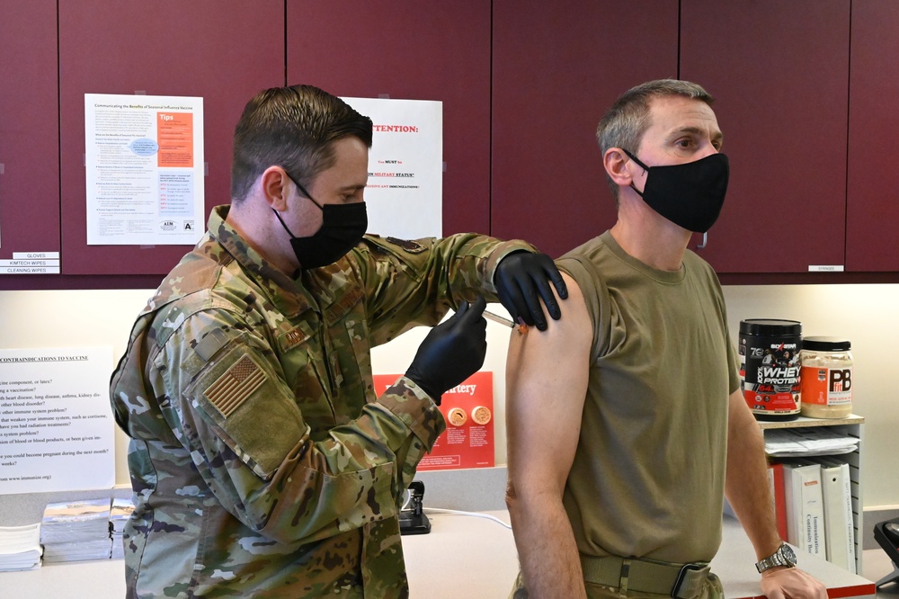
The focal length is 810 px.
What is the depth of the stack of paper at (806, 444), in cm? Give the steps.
Edges: (764, 444), (859, 439)
Actual span: about 28.7 cm
Span in pixels = sqrt((859 - 764)^2 + (444 - 439)^2) = 95 px
Depth = focal length * actual span / span in pixels = 810 * 28.7 / 95 = 244.7 cm
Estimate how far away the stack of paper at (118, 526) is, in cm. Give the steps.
Edges: (125, 498), (112, 558)
Actual span: about 16.4 cm
Span in pixels = sqrt((125 - 112)^2 + (558 - 498)^2) = 61 px
Depth = focal length * actual span / span in pixels = 810 * 16.4 / 61 = 217.8 cm
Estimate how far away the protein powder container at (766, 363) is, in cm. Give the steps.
Edges: (770, 318), (770, 421)
Actual span: about 30.6 cm
Span in pixels = 421 - 318 = 103 px
Depth = focal length * actual span / span in pixels = 810 * 30.6 / 103 = 240.6 cm
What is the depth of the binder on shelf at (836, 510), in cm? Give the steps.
Edges: (835, 462), (844, 567)
Actual span: about 32.0 cm
Span in pixels = sqrt((844 - 835)^2 + (567 - 462)^2) = 105 px
Depth = focal length * actual span / span in pixels = 810 * 32.0 / 105 = 246.9 cm
